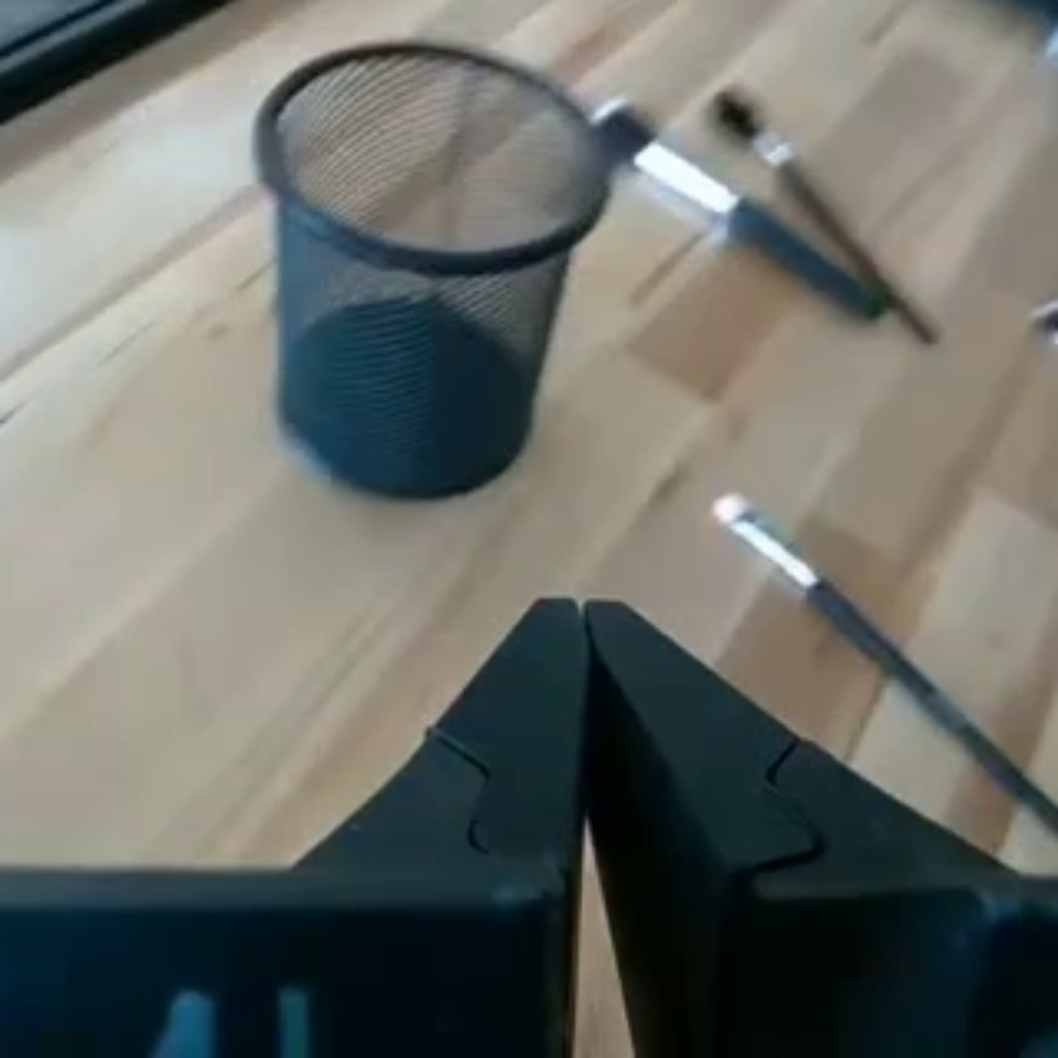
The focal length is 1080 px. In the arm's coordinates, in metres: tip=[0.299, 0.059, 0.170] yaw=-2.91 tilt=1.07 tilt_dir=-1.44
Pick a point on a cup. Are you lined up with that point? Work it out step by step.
Cup: at (421, 272)
Going straight down, the gripper lands at: (408, 1050)
Gap right in the picture ≈ -0.016 m
Gap up in the picture ≈ 0.136 m
Picture right, in the arm's axes = (cos(yaw), sin(yaw)) = (cos(-2.91), sin(-2.91)) = (-0.973, -0.230)
Picture up, in the arm's axes = (-sin(yaw), cos(yaw)) = (0.230, -0.973)
Move = gap right × picture right + gap up × picture up = -0.016 × (-0.973, -0.230) + 0.136 × (0.230, -0.973) = (0.047, -0.129) m
Target = tip + move = (0.299, 0.059) + (0.047, -0.129) = (0.346, -0.070) m
Distance to move = √(0.047² + (-0.129)²) = 0.137 m
Lined up (within 0.02 m)? 0.137 ≥ 0.02, so no
